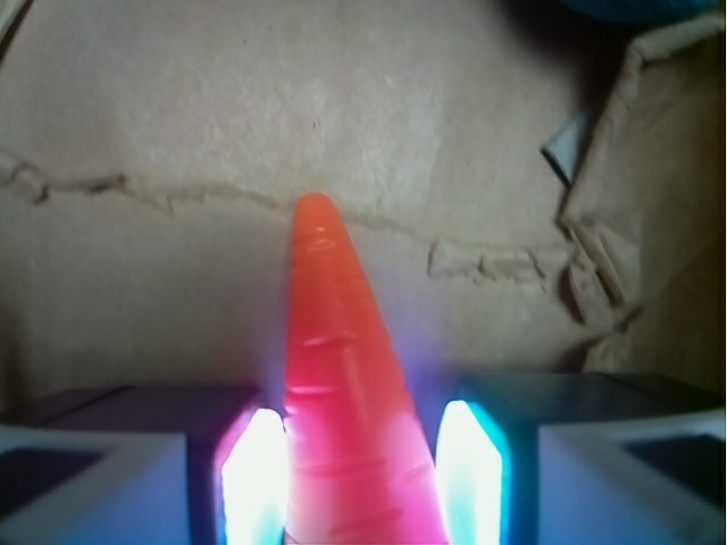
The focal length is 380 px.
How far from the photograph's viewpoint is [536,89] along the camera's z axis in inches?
2.53

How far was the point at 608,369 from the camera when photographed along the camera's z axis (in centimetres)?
7.1

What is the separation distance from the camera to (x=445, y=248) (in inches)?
2.60

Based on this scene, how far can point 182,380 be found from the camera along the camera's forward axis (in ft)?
0.211

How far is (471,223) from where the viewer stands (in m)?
0.066

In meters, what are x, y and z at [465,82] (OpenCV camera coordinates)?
(0.021, -0.034, 0.064)

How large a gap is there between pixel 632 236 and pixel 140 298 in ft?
0.297

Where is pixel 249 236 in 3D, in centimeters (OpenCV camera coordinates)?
(-1.6, -0.7, 6.3)

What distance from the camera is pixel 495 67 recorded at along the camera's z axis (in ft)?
0.209

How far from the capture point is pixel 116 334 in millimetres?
62

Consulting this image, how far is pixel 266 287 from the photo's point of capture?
0.065m

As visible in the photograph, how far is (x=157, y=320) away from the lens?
63mm

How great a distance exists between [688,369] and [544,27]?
0.076 meters

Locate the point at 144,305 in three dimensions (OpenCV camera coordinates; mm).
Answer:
(-34, 5, 62)

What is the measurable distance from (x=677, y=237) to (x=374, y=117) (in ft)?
0.214

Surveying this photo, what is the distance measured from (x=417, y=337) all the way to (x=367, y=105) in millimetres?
41

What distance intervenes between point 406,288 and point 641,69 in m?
0.061

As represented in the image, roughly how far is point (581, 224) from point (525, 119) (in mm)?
22
